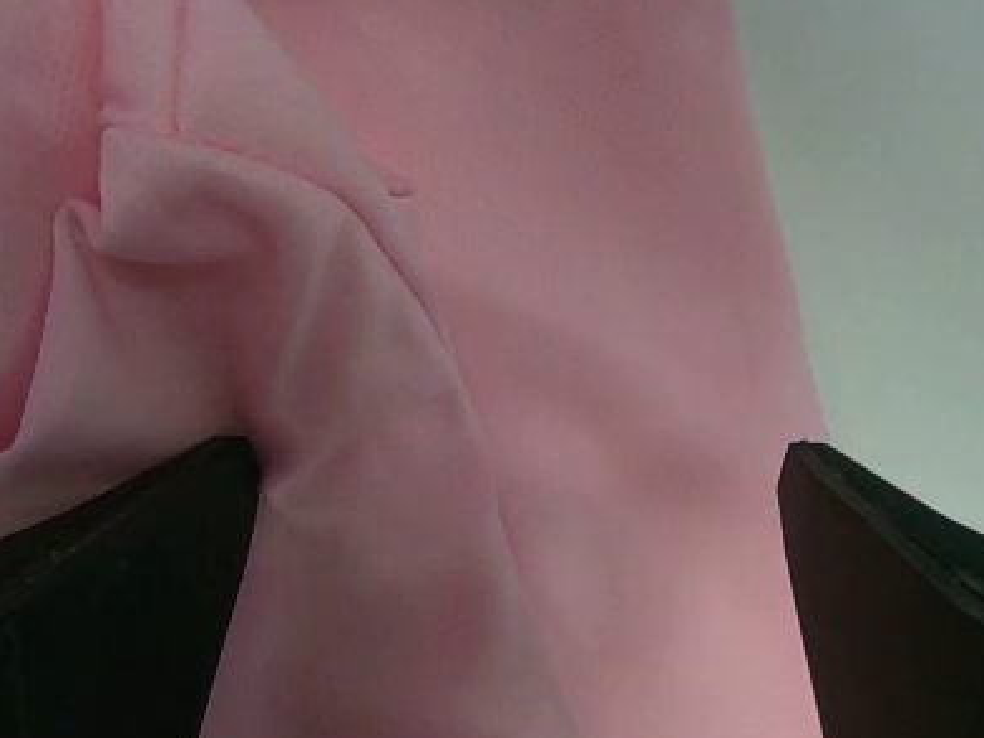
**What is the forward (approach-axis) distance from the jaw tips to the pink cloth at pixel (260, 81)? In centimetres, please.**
Along the gripper's pointing direction, the pink cloth at pixel (260, 81) lies ahead of the fingertips by 3.4 cm.

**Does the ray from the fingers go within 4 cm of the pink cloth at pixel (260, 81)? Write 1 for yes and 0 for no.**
0

